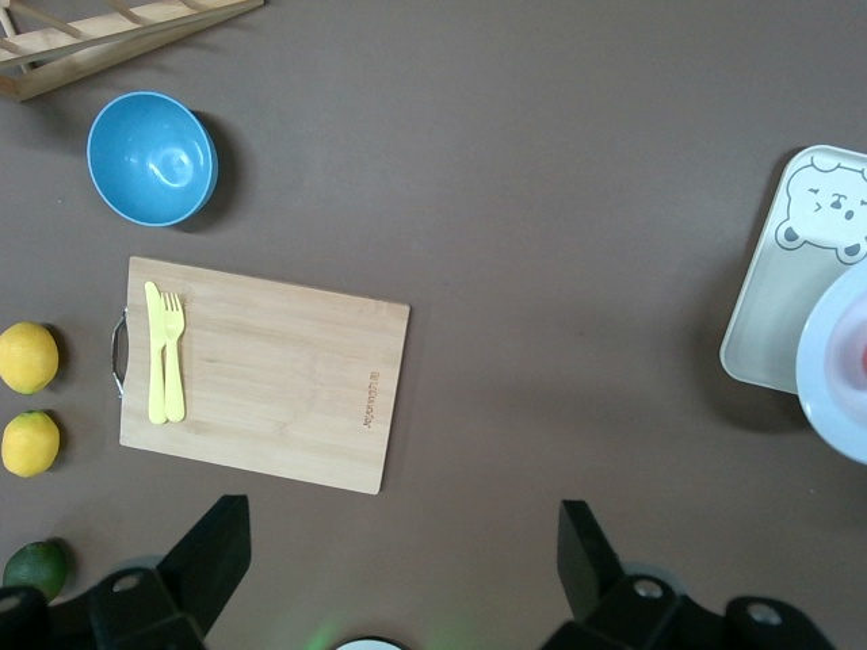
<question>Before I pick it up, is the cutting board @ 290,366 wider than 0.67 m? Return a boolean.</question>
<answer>False</answer>
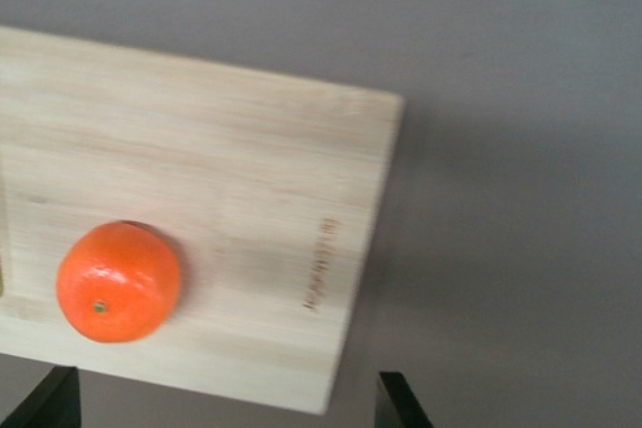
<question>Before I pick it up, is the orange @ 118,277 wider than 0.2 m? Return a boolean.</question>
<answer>False</answer>
